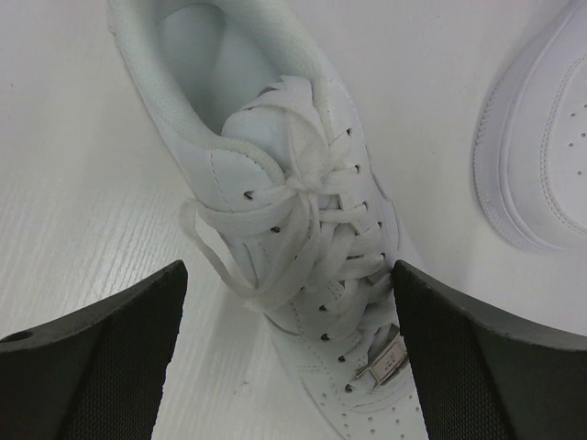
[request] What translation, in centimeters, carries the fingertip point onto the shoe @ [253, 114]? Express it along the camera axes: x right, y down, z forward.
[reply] (-1.0, -5.5, -3.5)
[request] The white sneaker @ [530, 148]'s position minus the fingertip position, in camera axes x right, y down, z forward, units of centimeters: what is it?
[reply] (13.8, -6.2, 5.3)
